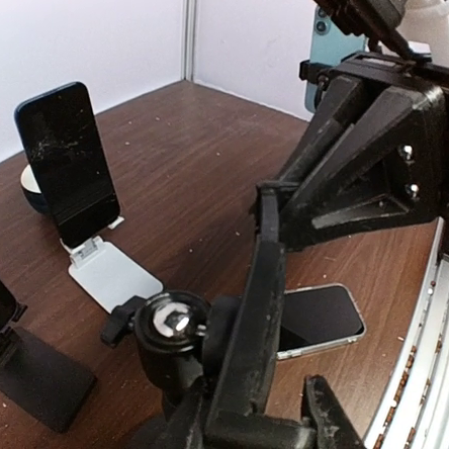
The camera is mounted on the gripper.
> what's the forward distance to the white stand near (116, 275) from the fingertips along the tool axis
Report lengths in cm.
23.9 centimetres
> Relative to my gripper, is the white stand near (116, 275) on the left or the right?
Left
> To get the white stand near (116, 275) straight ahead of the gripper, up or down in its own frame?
Down
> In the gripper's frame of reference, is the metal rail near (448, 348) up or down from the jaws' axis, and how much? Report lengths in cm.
19.3 centimetres down
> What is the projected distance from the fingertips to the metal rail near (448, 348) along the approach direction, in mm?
182 millimetres
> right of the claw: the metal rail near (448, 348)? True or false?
True
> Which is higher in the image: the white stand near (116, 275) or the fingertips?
The white stand near (116, 275)
